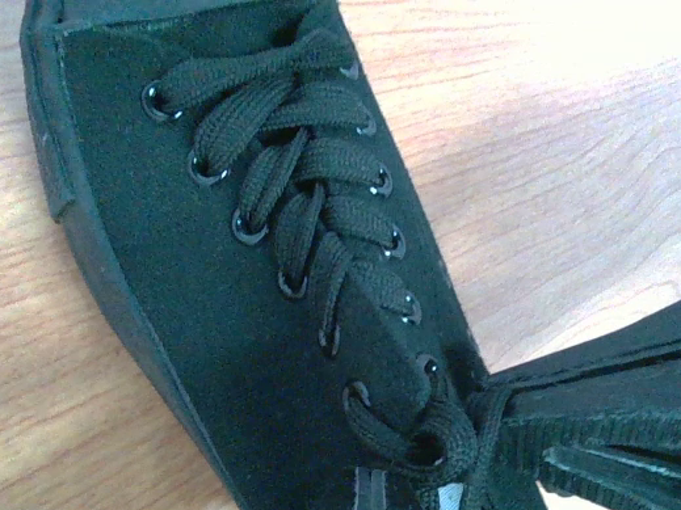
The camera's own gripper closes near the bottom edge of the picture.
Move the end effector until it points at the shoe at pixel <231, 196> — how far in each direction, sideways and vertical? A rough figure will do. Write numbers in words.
Left by three centimetres / up by five centimetres.
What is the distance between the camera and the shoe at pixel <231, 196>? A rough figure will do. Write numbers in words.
Twelve centimetres.
